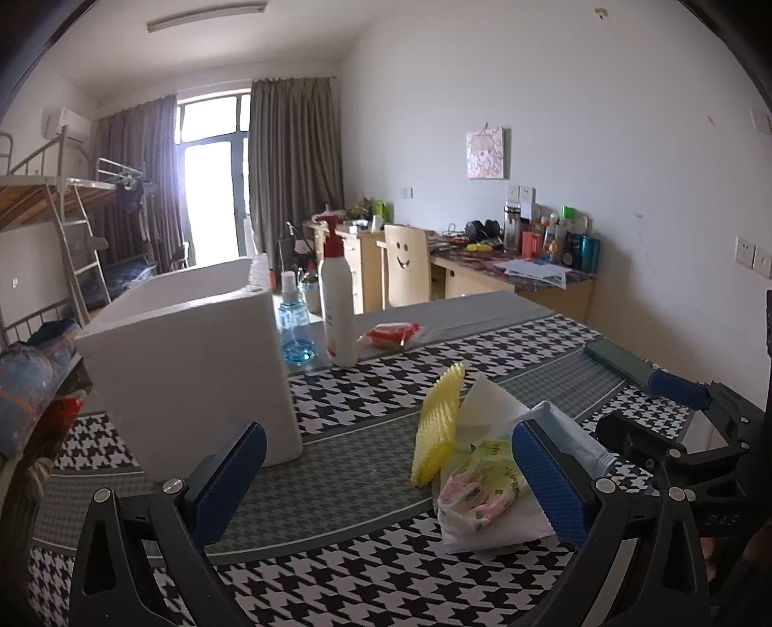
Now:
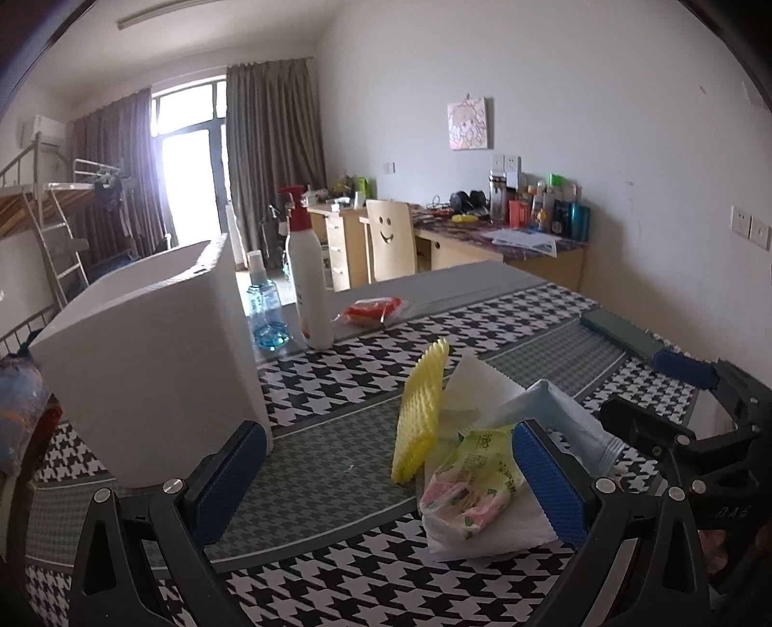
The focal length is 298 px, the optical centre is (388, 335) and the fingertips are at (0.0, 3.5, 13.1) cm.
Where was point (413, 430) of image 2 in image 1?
[434, 438]
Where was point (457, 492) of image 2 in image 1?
[470, 490]
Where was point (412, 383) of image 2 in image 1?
[431, 400]
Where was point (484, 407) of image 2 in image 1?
[494, 423]
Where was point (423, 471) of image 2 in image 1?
[439, 476]
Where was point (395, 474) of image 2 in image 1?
[414, 477]
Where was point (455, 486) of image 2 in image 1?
[469, 485]
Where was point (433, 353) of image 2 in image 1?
[451, 375]
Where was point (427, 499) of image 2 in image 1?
[444, 496]
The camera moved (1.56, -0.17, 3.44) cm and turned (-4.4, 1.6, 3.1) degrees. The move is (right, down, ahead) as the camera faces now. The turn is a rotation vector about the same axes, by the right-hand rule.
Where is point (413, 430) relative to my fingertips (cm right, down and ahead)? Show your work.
Same point in image 1: (434, 438)
Lens distortion: too large to triangulate
Depth by eye: about 17.9 cm
Right of the camera: about 1.6 cm
Down from the camera: about 5.9 cm
From the fingertips = (right, down, depth) - fingertips = (1.6, 5.9, 17.9) - (0.0, 3.5, 13.1) = (1.6, 2.4, 4.8) cm
Is that point where the fingertips would close? no
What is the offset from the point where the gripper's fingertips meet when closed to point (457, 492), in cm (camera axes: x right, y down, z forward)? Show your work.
Same point in image 1: (470, 490)
Lens distortion: too large to triangulate
Depth by eye: about 14.8 cm
Right of the camera: about 3.9 cm
Down from the camera: about 8.8 cm
From the fingertips = (right, down, depth) - fingertips = (3.9, 8.8, 14.8) - (0.0, 3.5, 13.1) = (3.9, 5.3, 1.7) cm
Is that point where the fingertips would close? no
